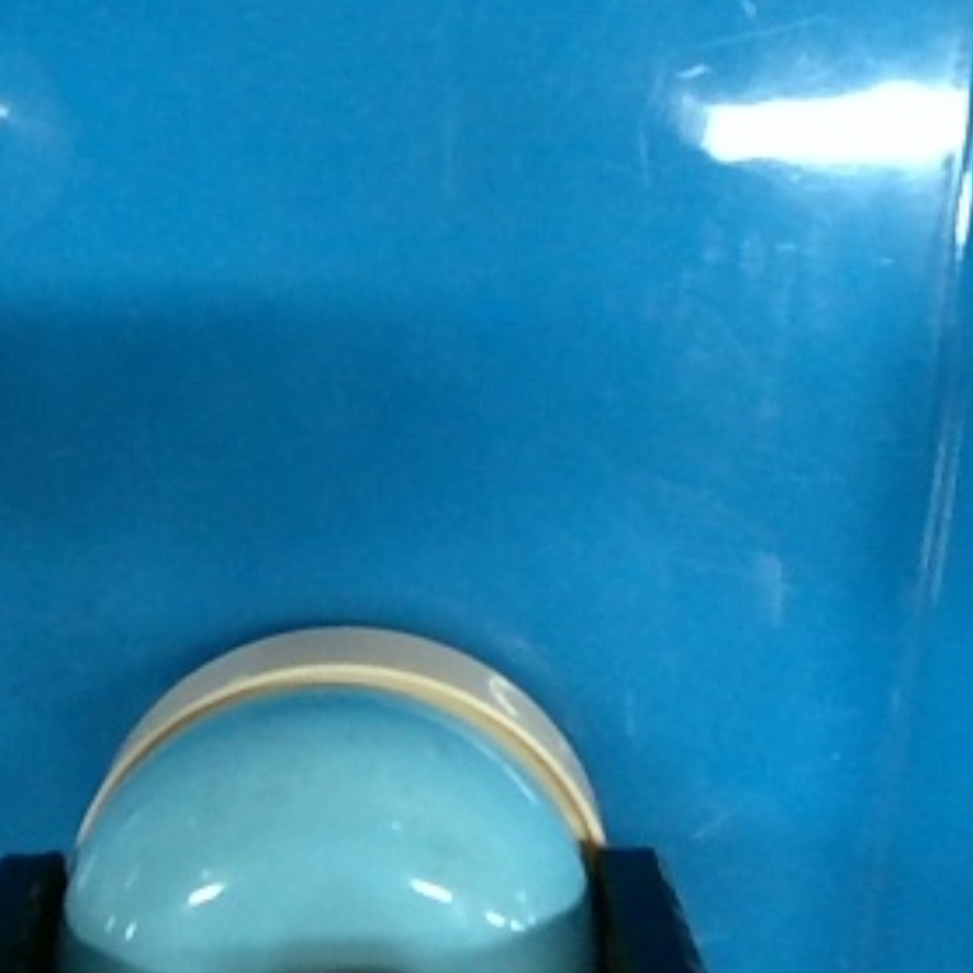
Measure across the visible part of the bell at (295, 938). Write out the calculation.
Physical span ≈ 5.3 cm
Edge pixels: (64, 938), (593, 938)
Span in pixels = 593 - 64 = 529 px
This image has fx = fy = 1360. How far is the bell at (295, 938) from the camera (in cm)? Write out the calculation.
Depth = focal length · physical span / span in pixels = 1360 · 5.3 / 529 = 13.6 cm
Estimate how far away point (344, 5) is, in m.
0.160
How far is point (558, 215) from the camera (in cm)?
16.0
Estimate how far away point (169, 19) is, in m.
0.162
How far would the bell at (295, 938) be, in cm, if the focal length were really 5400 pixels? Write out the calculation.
Depth = focal length · physical span / span in pixels = 5400 · 5.3 / 529 = 54.1 cm
